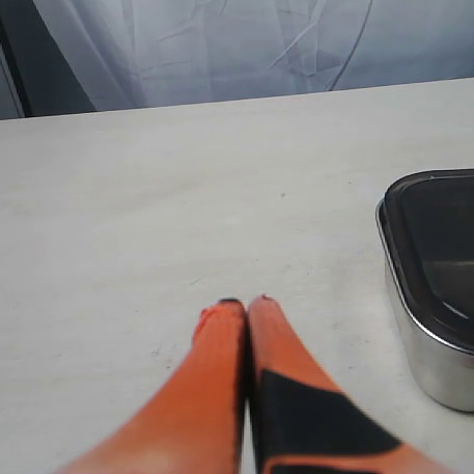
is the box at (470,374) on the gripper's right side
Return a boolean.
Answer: True
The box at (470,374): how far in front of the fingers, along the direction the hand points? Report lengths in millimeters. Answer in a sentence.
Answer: The approach depth from the fingertips to the box at (470,374) is about 125 mm.
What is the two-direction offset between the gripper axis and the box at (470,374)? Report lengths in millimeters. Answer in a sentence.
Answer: It's 121 mm to the right and 112 mm down in the gripper's frame.
